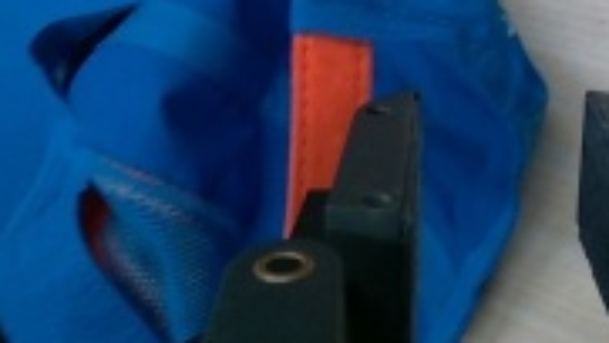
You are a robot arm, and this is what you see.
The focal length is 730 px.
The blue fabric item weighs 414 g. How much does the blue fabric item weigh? The blue fabric item weighs 414 g.
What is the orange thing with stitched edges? It looks like a strip of material sewn onto the blue item.
i need the depth for the spot at <523, 119>
Roughly is fine. 15 cm
distance the spot at <482, 341> and the spot at pixel <217, 68>
Roughly is fine. 10 cm
Report the depth value at the spot at <398, 216>. Roughly is fine. 7 cm
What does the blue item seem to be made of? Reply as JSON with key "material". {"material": "fabric"}
Say whether the spot at pixel <217, 68> sits closer to the lens than the spot at <338, 1> does. No
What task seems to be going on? The gripper seems to be reaching for or handling a blue fabric item, possibly a bag.
